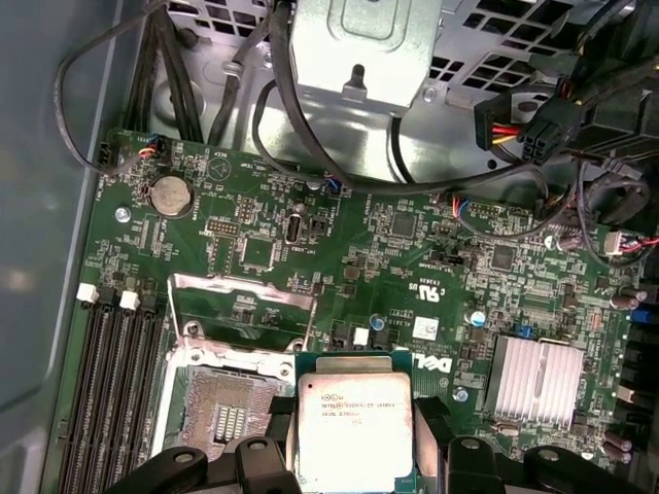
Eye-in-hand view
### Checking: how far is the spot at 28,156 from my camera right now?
6.3 in

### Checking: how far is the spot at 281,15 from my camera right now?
5.9 in

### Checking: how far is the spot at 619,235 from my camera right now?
8.7 in

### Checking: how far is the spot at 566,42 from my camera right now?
6.7 in

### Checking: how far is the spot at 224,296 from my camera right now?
8.4 in

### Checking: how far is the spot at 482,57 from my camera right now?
7.7 in

